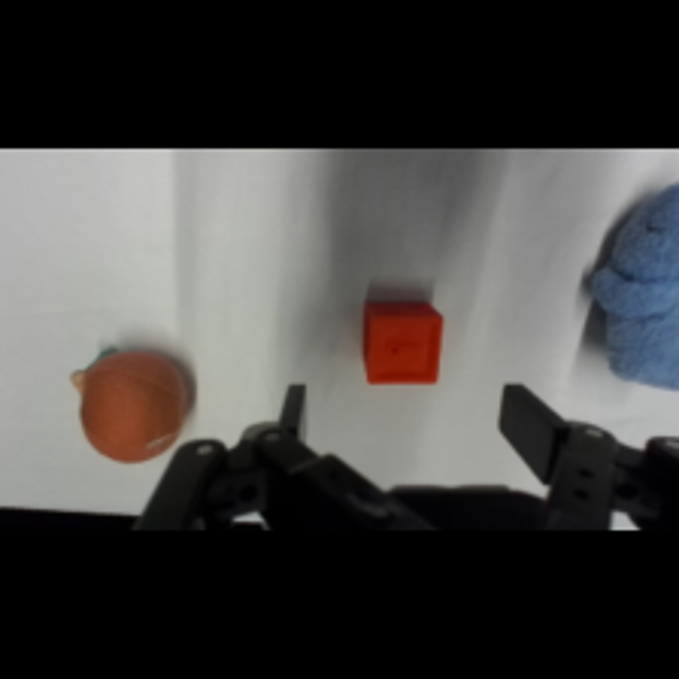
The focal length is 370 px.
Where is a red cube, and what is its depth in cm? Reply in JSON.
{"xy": [404, 341], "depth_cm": 28.5}
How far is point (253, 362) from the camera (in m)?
0.347
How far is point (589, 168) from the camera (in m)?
0.290
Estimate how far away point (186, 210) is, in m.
0.302
